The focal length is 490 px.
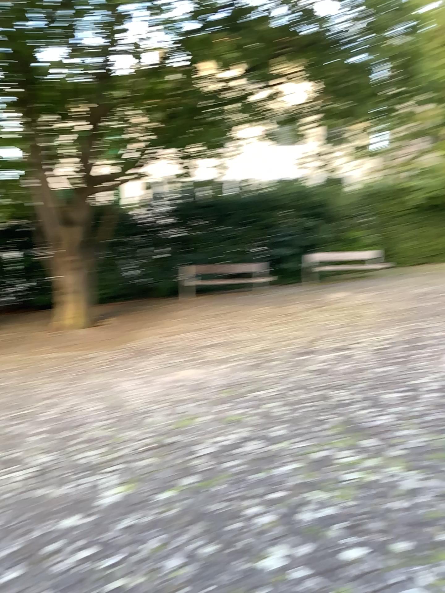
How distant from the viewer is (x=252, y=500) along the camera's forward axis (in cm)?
248

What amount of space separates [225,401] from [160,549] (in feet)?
6.49

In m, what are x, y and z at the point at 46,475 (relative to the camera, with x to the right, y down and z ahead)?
(-1.06, 1.12, 2.96)

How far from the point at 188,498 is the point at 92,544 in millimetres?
539

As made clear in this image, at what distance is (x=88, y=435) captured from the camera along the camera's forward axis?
11.6 feet

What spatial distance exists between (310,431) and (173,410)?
3.91ft

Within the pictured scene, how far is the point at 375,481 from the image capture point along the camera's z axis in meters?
2.55

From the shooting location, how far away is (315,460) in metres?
2.84

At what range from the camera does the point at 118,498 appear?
262 cm

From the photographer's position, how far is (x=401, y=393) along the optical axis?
3834 millimetres

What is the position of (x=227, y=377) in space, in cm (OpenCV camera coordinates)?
(5, 85, 479)

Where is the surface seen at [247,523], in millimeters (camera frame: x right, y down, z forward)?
(122, 1081, 2275)

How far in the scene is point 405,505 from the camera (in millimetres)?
2305

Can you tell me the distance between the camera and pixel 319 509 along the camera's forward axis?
2.33m

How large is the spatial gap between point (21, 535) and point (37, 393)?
253 centimetres

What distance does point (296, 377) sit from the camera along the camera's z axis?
4.56 meters
